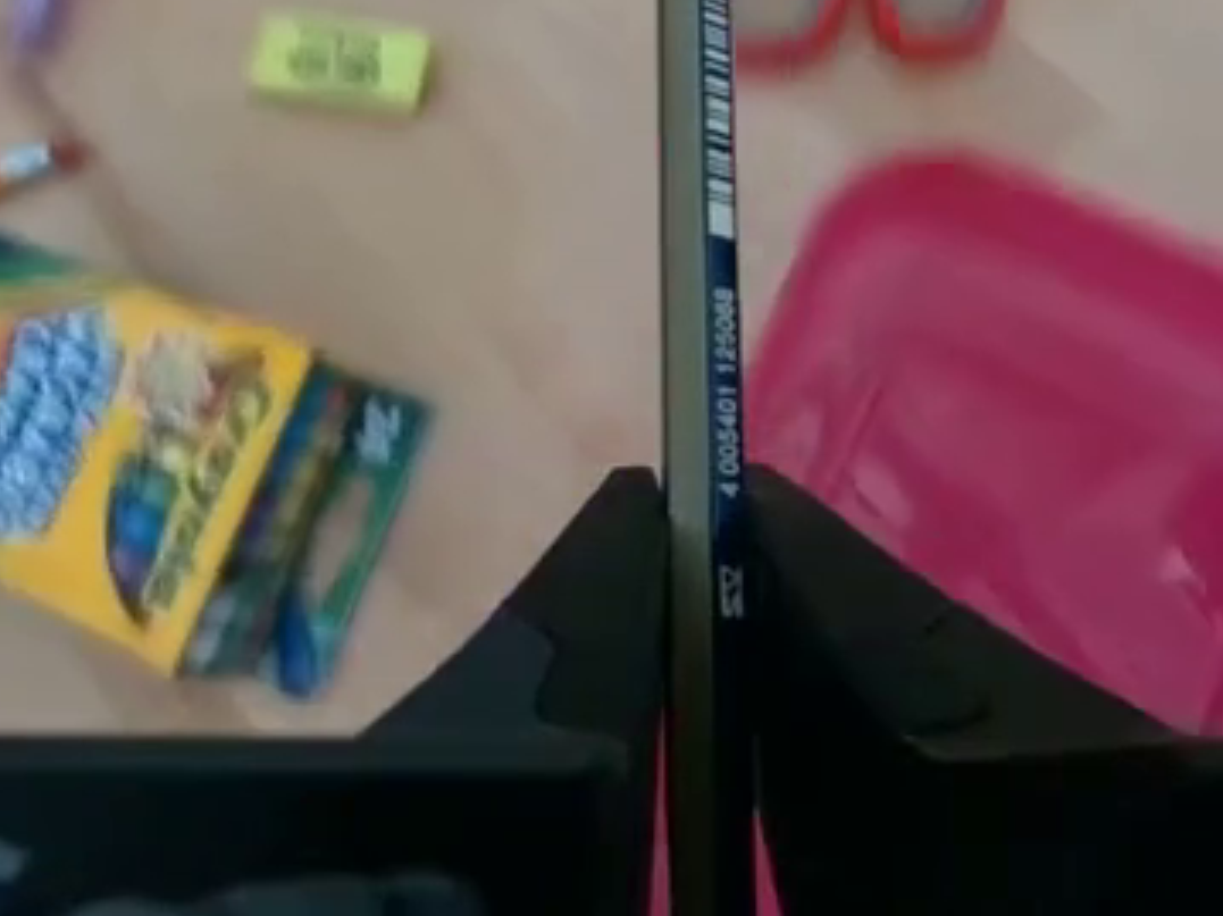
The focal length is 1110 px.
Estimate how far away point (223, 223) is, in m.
0.27
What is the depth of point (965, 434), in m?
0.22
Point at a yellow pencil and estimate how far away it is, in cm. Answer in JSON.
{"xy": [32, 161], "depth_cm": 28.3}
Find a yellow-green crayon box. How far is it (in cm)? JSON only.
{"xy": [76, 420], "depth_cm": 24.0}
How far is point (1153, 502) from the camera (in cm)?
21.9
